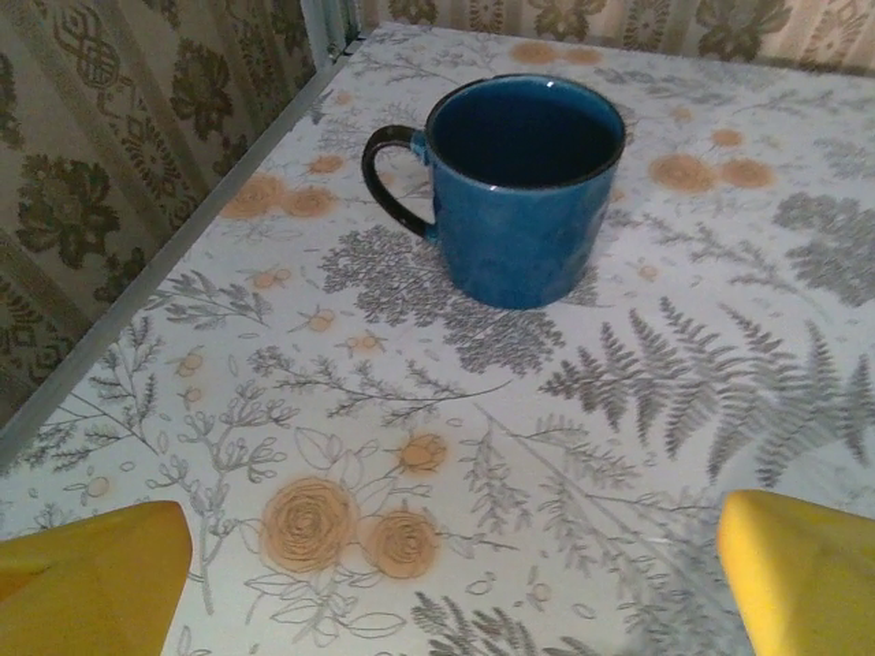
Which gripper-frame move puts the fingers right at the blue mug?
A) 32mm left, 28mm down, 147mm forward
B) 32mm left, 28mm up, 147mm forward
C) 32mm right, 28mm down, 147mm forward
D) 32mm right, 28mm up, 147mm forward
D)

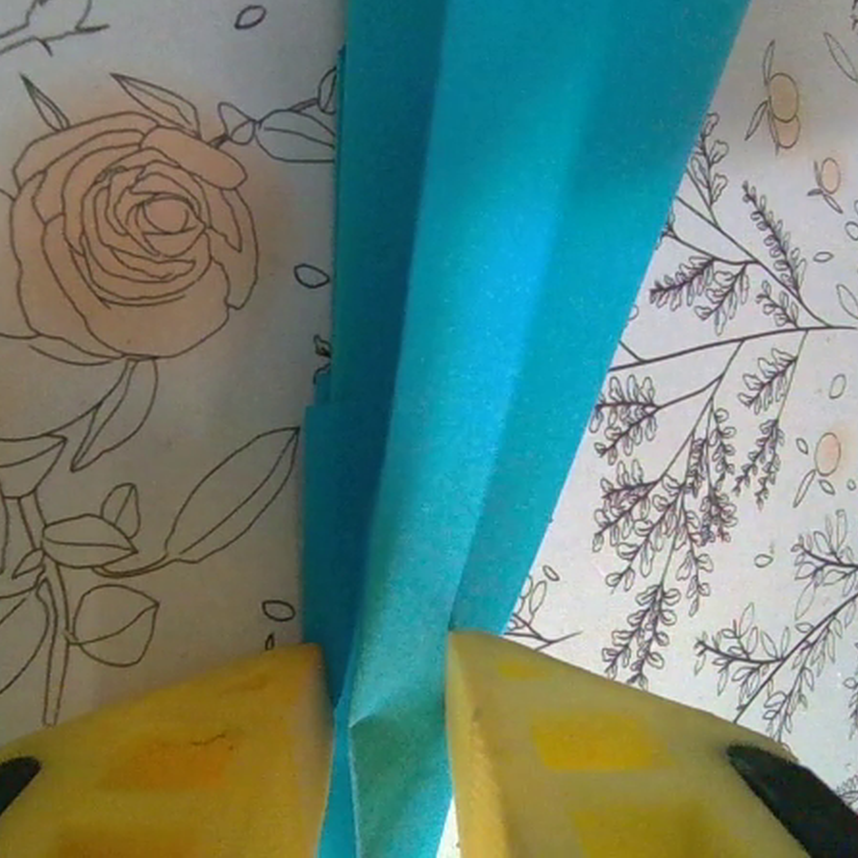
Which gripper-frame move puts the fingers right at the teal-blue folded paper sheet @ [514, 320]?
A) 17mm right, 38mm down, 24mm forward
B) 17mm right, 38mm up, 24mm forward
B)

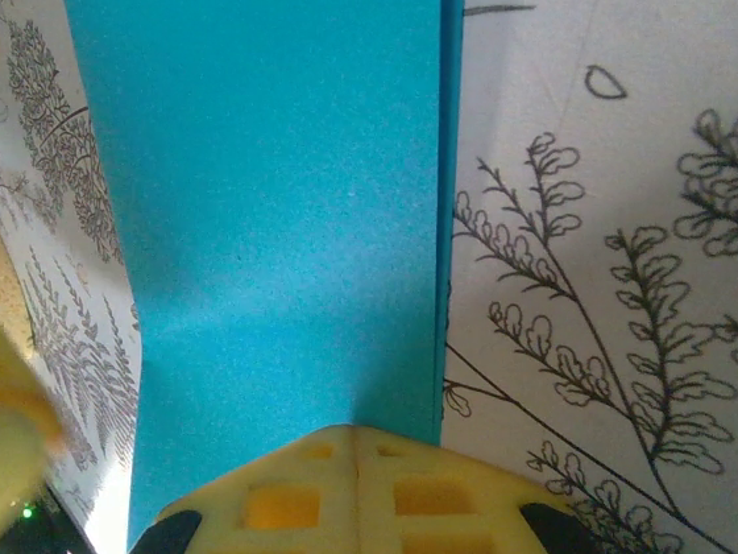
Which gripper-frame move puts the fingers right at the paper @ [273, 174]?
A) 14mm left, 49mm up, 7mm forward
B) 14mm left, 49mm down, 7mm forward
A)

